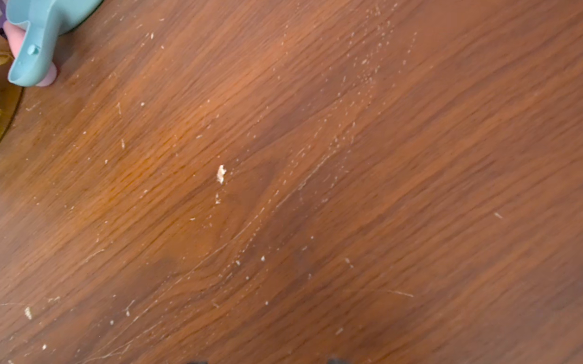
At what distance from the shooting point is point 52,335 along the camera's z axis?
0.594ft

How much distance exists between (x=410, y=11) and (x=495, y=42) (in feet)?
0.144

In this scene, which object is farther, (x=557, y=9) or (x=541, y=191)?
(x=557, y=9)

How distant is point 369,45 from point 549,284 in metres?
0.130

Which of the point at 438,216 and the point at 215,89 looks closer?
the point at 438,216

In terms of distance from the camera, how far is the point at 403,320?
0.135 m

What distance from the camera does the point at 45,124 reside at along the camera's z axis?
253 mm

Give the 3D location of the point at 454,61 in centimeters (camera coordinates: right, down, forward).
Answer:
(7.7, -5.3, 16.7)

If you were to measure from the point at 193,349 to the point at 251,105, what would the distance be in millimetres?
134

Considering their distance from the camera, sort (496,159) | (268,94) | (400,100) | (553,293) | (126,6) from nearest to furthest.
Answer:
1. (553,293)
2. (496,159)
3. (400,100)
4. (268,94)
5. (126,6)

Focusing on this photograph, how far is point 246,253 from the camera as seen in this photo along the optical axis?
0.163 meters

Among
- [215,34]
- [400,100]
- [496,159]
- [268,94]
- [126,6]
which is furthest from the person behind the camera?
[126,6]

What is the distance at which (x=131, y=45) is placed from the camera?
249 millimetres

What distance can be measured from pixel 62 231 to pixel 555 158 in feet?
0.932

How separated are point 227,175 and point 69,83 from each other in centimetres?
19.7

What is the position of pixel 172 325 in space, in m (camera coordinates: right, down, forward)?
(-0.066, 0.074, 0.161)

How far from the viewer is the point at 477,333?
0.128 metres

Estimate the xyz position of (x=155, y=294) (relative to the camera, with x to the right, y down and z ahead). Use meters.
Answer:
(-0.080, 0.061, 0.170)

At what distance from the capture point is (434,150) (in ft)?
0.510

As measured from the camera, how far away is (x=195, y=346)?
15.4 cm

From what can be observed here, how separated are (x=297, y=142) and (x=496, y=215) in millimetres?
94

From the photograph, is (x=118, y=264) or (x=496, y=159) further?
(x=118, y=264)

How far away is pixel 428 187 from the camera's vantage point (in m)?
0.151
